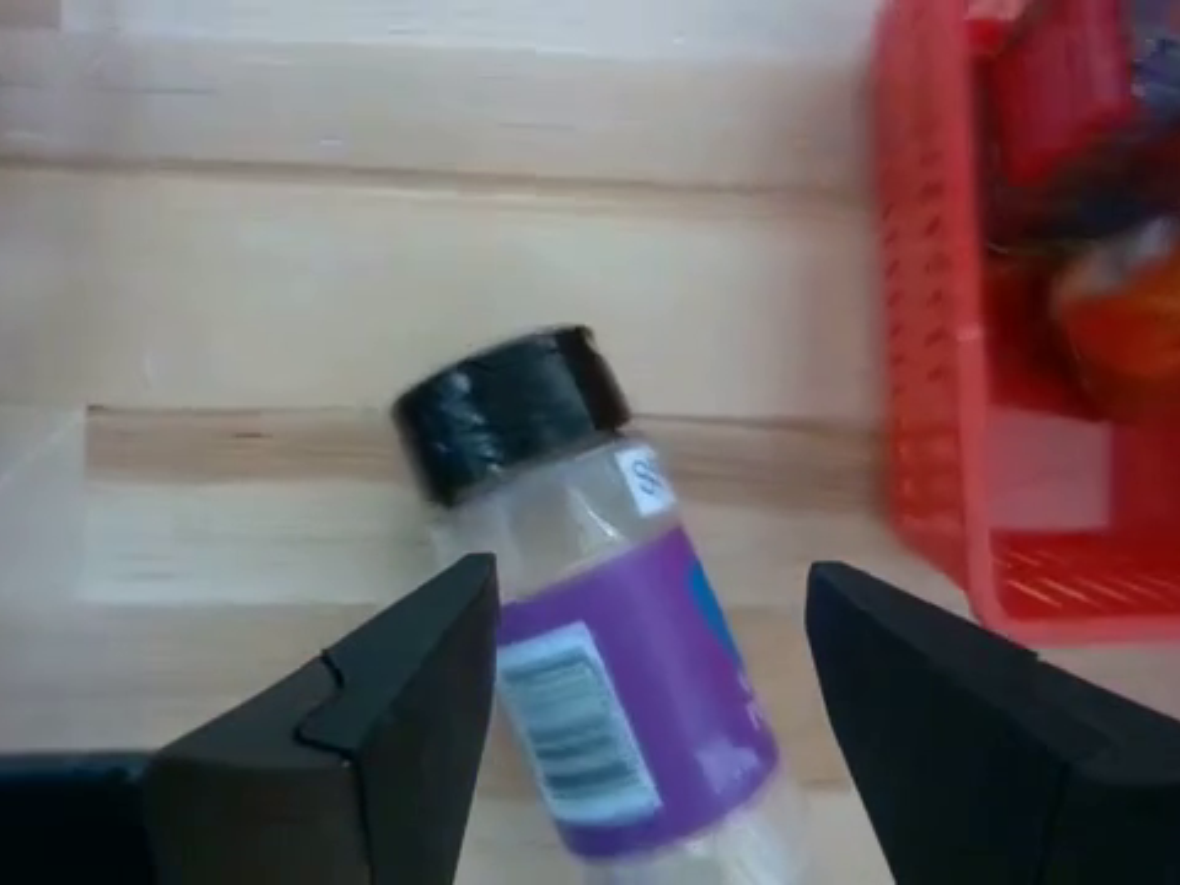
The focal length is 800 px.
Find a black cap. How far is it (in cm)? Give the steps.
Position in the image: (502, 419)
Edge pixels: (409, 455), (605, 364)
Apparent size = sqrt((605 - 409)**2 + (455 - 364)**2) = 216 px
True size ~ 4.1 cm
Distance = focal length * true size / apparent size = 800 * 4.1 / 216 = 15.2 cm
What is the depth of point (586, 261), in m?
0.188
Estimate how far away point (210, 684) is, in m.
0.177
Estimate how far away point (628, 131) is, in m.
0.190
